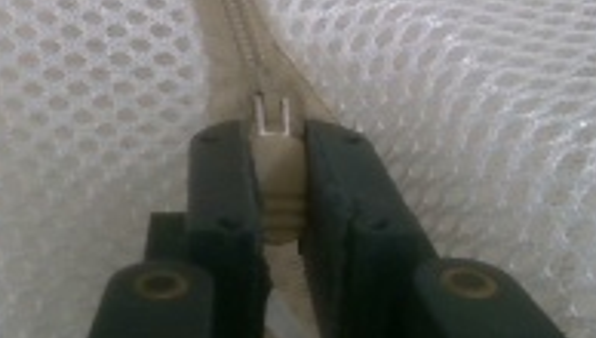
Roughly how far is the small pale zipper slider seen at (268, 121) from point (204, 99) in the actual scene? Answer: About 0.4 inches.
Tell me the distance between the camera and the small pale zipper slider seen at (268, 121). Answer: About 3.9 inches.
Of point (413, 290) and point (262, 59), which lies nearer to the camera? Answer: Point (413, 290).
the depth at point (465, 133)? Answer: About 3.9 inches.
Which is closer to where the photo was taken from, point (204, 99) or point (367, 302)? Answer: Point (367, 302).
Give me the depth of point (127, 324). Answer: About 2.5 inches.
